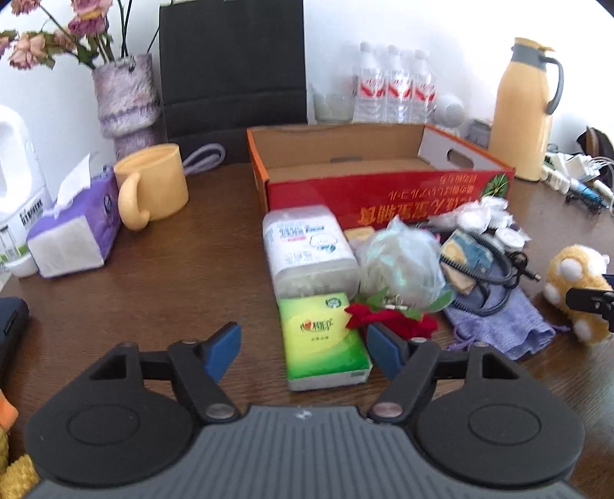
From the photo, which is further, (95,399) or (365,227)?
(365,227)

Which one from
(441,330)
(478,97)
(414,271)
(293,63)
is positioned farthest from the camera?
(478,97)

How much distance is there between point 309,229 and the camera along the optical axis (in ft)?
0.753

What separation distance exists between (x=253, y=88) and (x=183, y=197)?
22.9cm

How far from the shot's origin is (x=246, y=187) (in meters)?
0.402

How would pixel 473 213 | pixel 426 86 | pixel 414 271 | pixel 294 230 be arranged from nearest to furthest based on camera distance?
1. pixel 414 271
2. pixel 294 230
3. pixel 473 213
4. pixel 426 86

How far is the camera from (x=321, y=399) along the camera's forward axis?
0.160m

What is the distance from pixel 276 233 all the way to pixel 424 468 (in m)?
0.202

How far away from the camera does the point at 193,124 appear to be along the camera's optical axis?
443 millimetres

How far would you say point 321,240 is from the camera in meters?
0.219

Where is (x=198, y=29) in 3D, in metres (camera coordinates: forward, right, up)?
(0.343, -0.179, 0.381)

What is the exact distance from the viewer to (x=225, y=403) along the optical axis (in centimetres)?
6.2

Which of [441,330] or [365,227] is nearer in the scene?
[441,330]

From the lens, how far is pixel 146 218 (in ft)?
1.018

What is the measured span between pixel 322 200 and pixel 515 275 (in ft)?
0.653

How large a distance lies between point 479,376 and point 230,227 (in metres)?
0.291

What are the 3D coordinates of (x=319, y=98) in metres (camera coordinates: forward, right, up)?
(0.521, 0.029, 0.321)

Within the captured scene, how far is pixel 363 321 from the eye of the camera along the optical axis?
169mm

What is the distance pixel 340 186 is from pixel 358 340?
0.469 ft

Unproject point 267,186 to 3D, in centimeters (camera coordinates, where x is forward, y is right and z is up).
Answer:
(23.9, -3.2, 6.0)

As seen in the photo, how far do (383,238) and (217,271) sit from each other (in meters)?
0.153

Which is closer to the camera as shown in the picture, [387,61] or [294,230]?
[294,230]

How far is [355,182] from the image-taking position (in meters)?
0.256
